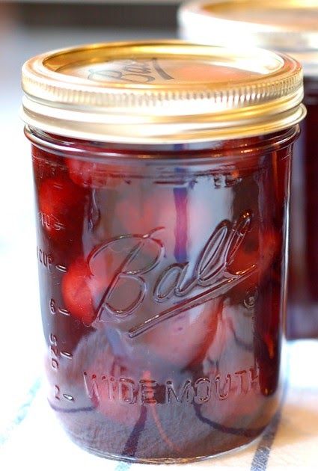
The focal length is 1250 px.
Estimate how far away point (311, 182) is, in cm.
51.2
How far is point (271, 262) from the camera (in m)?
0.429
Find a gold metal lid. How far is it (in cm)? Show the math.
Pixel: (161, 92)
Opposite edges: (25, 92), (301, 92)
Size in the image = 301 - 25 = 276 px
True size ≈ 8.9 cm
Distance from the camera = focal length × true size / size in the image = 1250 × 8.9 / 276 = 40.3 cm
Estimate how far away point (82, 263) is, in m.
0.415
